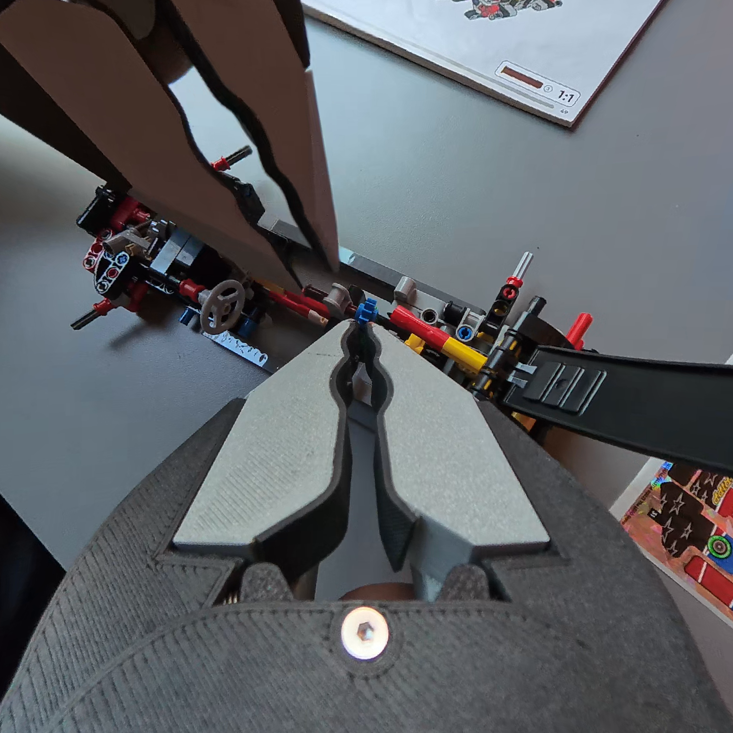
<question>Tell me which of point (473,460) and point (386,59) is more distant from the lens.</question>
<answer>Point (386,59)</answer>
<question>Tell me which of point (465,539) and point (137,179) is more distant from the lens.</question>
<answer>Point (137,179)</answer>
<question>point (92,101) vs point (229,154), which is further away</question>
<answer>Point (229,154)</answer>
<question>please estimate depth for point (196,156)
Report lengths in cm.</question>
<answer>11.4 cm</answer>
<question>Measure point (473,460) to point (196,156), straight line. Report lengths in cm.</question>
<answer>11.3 cm</answer>
